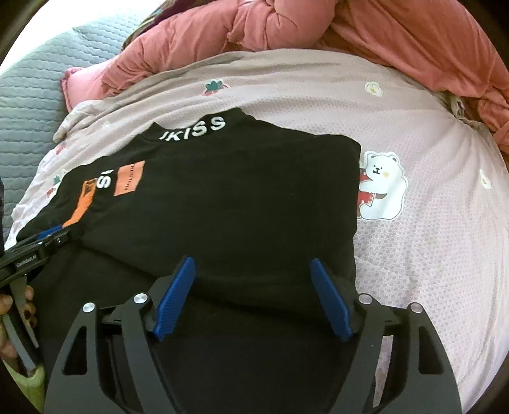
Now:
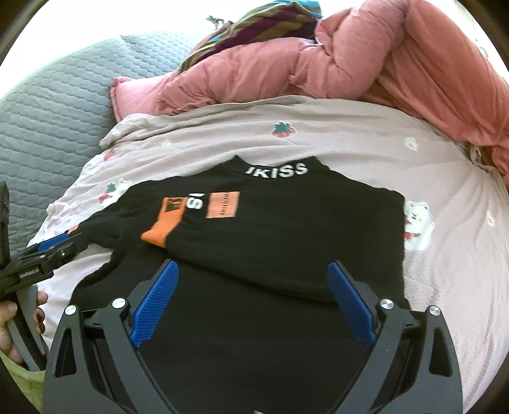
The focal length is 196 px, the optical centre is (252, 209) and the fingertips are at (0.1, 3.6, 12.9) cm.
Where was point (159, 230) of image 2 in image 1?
[75, 218]
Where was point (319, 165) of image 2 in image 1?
[242, 116]
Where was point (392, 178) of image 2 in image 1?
[345, 124]
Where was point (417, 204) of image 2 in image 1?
[381, 154]
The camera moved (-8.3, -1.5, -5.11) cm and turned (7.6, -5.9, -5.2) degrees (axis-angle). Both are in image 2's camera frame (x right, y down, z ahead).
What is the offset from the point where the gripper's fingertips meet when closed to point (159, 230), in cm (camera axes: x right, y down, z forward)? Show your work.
Match in image 1: (75, 218)
Lens distortion: too large to triangulate
Depth by eye ~ 24.4 cm
Right of the camera ~ -12.7 cm
Down from the camera ~ 2.9 cm
Offset = (right, down, depth) - fingertips = (-12.7, 2.9, 24.4) - (0.1, 3.6, 12.9) = (-12.8, -0.7, 11.5) cm
Between the fingers? no
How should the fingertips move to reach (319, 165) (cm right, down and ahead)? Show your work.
Match in image 1: (242, 116)
Lens distortion: too large to triangulate
Depth by eye ~ 28.3 cm
Right of the camera ~ 10.2 cm
Down from the camera ~ -6.7 cm
Offset = (right, down, depth) - fingertips = (10.2, -6.7, 28.3) - (0.1, 3.6, 12.9) = (10.1, -10.3, 15.4) cm
Between the fingers? no
